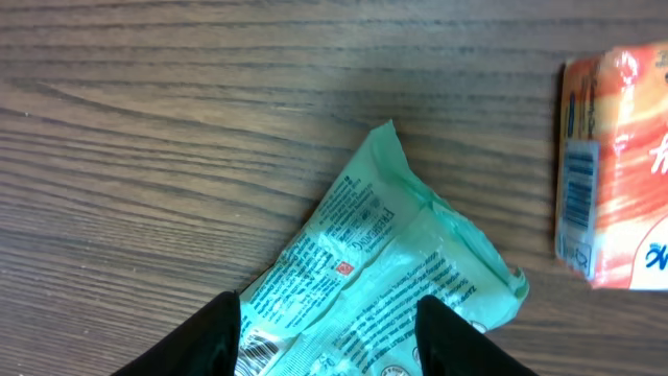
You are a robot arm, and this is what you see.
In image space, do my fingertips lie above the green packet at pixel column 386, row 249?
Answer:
No
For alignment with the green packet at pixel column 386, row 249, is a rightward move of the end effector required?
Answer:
Yes
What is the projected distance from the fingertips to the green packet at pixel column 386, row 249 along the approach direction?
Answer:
0.025m
